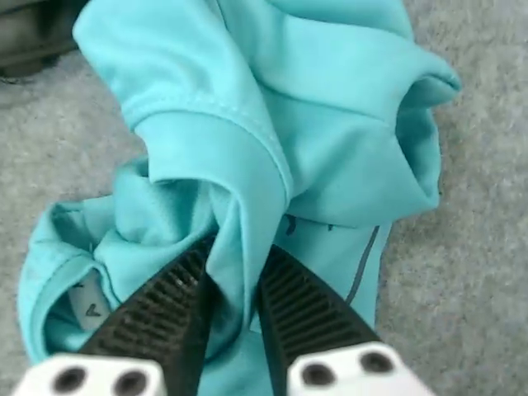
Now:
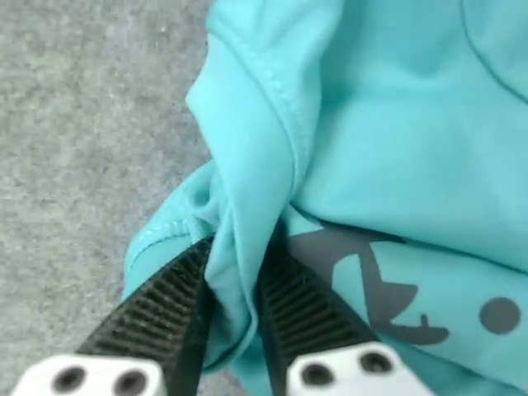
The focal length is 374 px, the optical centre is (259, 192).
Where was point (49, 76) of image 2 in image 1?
out of view
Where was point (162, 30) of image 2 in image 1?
out of view
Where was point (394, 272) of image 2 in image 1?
hidden
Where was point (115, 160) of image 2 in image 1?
out of view
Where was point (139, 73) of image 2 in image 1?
out of view
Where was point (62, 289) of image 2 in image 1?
out of view
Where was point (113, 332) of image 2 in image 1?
on the gripper
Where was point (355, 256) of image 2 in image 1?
hidden
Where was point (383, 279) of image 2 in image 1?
hidden
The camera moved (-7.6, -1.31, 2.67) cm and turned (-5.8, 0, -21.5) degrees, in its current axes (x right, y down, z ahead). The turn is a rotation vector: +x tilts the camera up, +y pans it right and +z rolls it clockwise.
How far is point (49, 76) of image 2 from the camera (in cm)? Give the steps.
Same point in image 1: out of view, so can't triangulate
Depth ≈ 12.0 cm
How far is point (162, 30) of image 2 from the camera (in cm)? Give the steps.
Same point in image 1: out of view, so can't triangulate
Depth ≈ 12.0 cm
